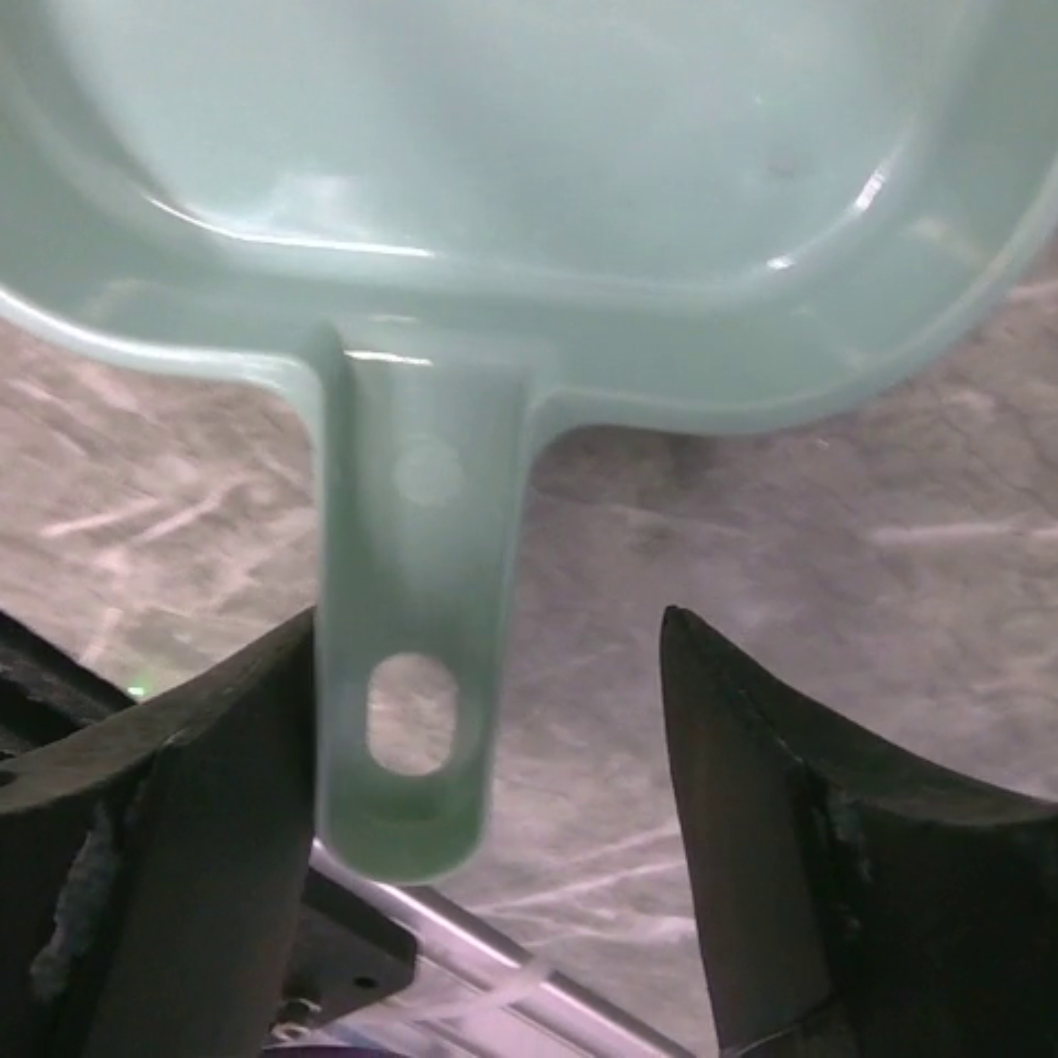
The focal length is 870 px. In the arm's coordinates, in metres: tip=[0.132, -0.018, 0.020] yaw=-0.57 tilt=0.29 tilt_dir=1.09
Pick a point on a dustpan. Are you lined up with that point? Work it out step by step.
Dustpan: pixel (534, 199)
Going straight down, the gripper lands at: (497, 632)
Gap right in the image ≈ 0.006 m
Gap up in the image ≈ 0.068 m
Image right, in the arm's axes = (cos(yaw), sin(yaw)) = (cos(-0.57), sin(-0.57)) = (0.842, -0.540)
Image up, in the arm's axes = (-sin(yaw), cos(yaw)) = (0.540, 0.842)
Move = gap right × image right + gap up × image up = 0.006 × (0.842, -0.540) + 0.068 × (0.540, 0.842) = (0.042, 0.054) m
Target = tip + move = (0.132, -0.018) + (0.042, 0.054) = (0.174, 0.036) m
Distance to move = √(0.042² + 0.054²) = 0.068 m
Lined up (within 0.02 m)? 0.068 ≥ 0.02, so no
